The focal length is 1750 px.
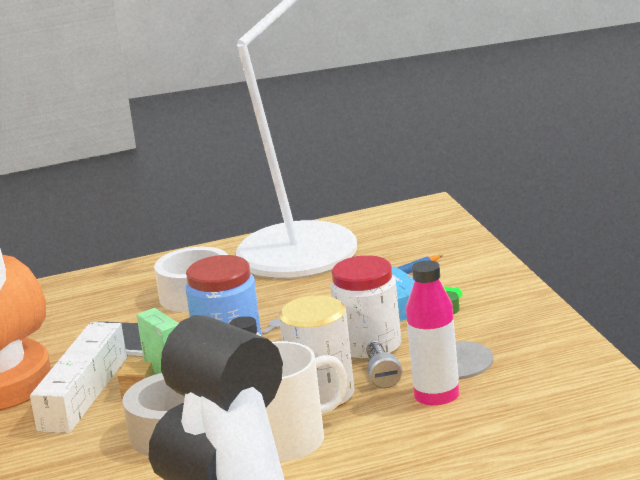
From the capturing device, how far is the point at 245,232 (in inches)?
169.17

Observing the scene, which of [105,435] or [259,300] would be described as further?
[259,300]

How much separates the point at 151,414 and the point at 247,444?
0.401 metres

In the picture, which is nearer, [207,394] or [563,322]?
[207,394]

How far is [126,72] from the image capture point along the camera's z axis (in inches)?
210.03

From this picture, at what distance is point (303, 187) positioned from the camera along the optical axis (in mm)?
4534

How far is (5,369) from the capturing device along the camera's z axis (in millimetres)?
2026

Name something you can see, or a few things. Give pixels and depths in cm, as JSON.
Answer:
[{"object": "bolt", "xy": [382, 366], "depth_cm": 195.3}, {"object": "bottle", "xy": [431, 337], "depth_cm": 188.5}]

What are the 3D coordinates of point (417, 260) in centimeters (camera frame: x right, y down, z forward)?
(12.5, 2.6, 224.7)

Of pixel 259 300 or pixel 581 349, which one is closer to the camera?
pixel 581 349

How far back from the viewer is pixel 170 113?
5.196m

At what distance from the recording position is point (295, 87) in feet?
17.387

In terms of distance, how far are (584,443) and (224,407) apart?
486mm

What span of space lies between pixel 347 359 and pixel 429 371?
93mm

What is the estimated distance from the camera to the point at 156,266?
7.307ft

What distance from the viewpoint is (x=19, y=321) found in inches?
79.31

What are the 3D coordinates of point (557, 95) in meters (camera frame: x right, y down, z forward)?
(0.678, -0.412, 4.987)

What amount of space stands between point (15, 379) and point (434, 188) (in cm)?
252.6
